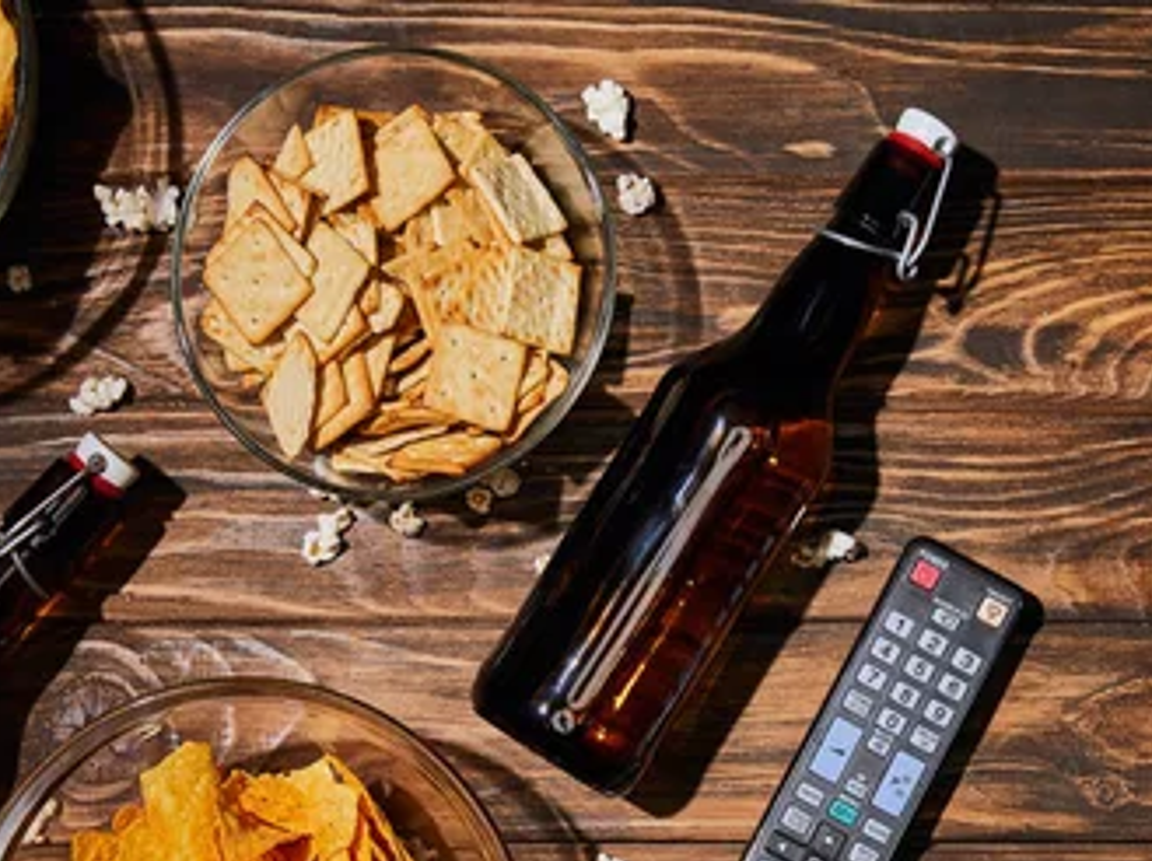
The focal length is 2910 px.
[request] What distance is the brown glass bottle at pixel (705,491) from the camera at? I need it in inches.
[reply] 41.4
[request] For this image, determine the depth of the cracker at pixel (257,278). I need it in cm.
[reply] 104.2
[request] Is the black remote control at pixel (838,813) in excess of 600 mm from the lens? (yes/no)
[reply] yes
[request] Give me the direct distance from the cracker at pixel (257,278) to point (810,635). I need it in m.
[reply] 0.243
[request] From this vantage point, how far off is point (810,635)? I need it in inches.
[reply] 43.4
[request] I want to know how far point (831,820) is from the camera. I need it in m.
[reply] 1.084
